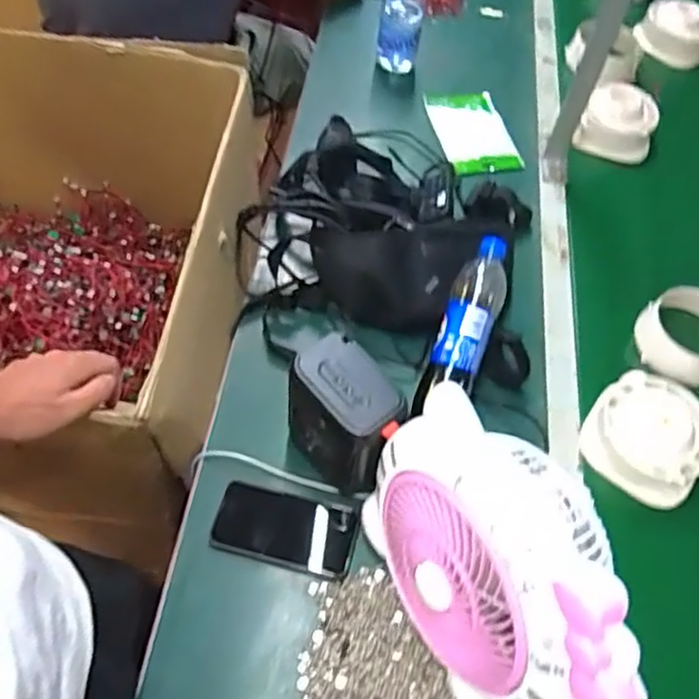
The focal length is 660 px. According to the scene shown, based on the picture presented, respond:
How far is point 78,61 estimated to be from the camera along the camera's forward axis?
885 millimetres

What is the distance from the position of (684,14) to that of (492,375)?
0.843 meters

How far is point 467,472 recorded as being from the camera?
1.677 feet

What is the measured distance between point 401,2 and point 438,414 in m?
0.803

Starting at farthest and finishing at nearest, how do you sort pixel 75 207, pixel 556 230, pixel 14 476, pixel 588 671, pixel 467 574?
pixel 75 207, pixel 556 230, pixel 14 476, pixel 467 574, pixel 588 671

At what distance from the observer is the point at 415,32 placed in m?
1.066

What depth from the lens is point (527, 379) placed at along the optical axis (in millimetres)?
827

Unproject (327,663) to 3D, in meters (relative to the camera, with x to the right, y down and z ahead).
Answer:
(-0.020, 0.298, 0.640)

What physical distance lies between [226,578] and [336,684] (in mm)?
156

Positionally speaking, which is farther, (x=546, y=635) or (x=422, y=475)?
(x=422, y=475)

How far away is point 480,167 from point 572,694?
2.485 feet

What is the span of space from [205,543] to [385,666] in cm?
22.4

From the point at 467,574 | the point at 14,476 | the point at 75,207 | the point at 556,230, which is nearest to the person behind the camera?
the point at 467,574

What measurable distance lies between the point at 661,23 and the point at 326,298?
0.881 metres

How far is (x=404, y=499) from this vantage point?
23.05 inches

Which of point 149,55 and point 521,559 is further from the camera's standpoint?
point 149,55

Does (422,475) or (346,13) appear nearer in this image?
(422,475)

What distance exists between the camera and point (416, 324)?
32.59 inches

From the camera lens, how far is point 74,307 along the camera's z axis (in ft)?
3.050

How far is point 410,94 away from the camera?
3.676 feet

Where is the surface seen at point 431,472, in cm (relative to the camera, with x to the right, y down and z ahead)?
(6.8, 10.1, 54.7)

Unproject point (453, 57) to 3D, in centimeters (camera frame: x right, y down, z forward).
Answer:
(20.8, -58.4, 130.7)

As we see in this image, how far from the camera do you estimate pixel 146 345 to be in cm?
97.6
